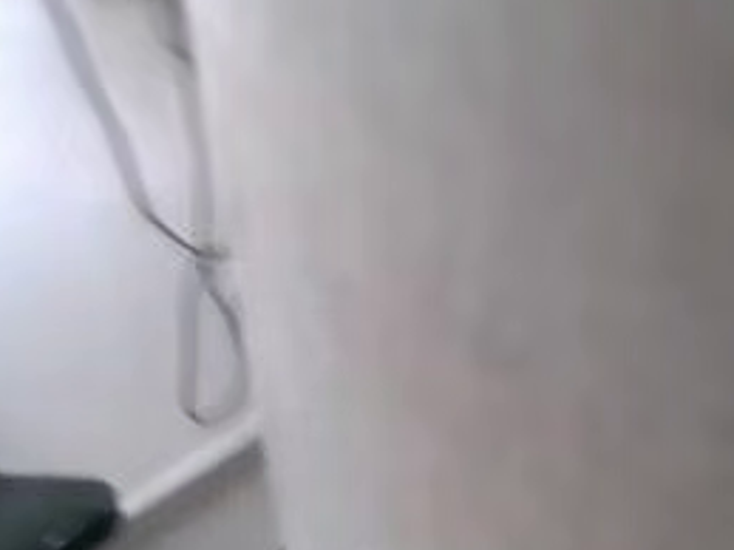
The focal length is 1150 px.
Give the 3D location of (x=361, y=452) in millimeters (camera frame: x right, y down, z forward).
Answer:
(0, 9, 57)

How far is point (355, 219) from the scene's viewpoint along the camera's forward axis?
54mm

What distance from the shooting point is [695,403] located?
51mm

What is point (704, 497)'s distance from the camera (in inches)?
2.03

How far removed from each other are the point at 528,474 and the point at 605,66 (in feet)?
0.063

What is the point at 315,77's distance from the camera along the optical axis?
0.176ft

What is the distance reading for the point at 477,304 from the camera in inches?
2.08

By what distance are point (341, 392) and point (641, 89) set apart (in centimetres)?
2.0

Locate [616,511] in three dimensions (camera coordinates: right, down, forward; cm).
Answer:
(1.2, 1.1, 5.3)

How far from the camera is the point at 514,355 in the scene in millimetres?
53

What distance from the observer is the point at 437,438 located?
0.055 meters

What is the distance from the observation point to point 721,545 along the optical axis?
52 mm

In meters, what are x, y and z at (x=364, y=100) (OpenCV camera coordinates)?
(0.000, -0.008, 0.053)

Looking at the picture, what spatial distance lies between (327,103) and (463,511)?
0.066 ft

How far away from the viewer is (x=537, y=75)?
0.050 m

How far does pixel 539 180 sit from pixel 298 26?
0.042 ft
